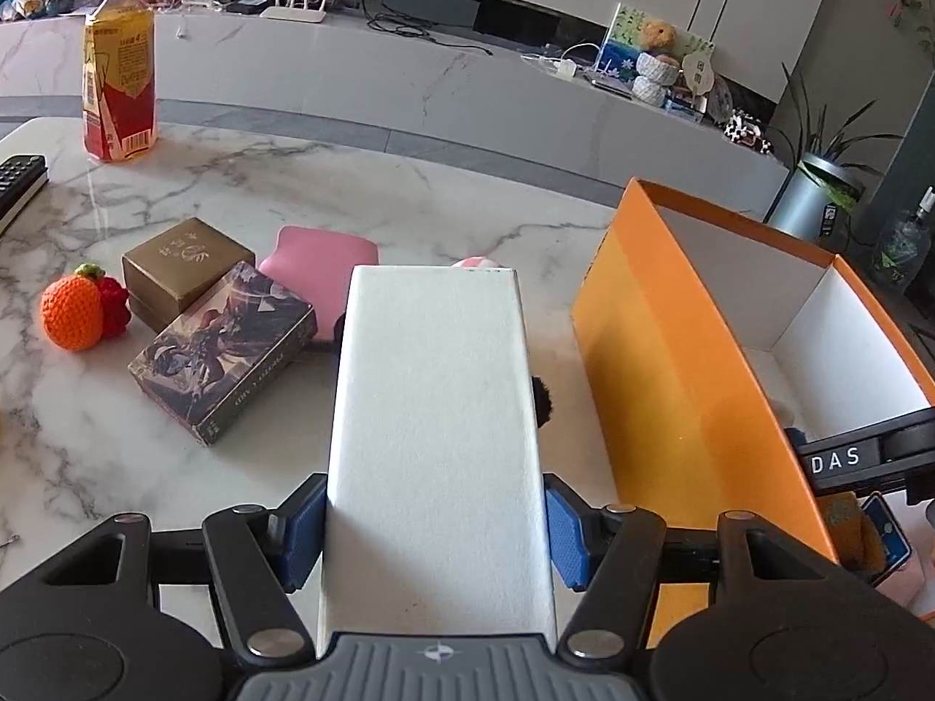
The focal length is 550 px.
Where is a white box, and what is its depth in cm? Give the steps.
Pixel: (437, 422)
Opposite edges: (331, 451), (538, 456)
Apparent size = √((538 − 331)² + (456 − 451)²) = 207 px
Actual size ≈ 5.2 cm
Distance = focal length × actual size / apparent size = 550 × 5.2 / 207 = 13.8 cm
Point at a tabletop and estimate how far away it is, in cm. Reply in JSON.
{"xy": [291, 174], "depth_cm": 44.9}
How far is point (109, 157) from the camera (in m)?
0.403
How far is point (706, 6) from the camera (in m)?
1.418
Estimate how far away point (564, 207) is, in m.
0.522
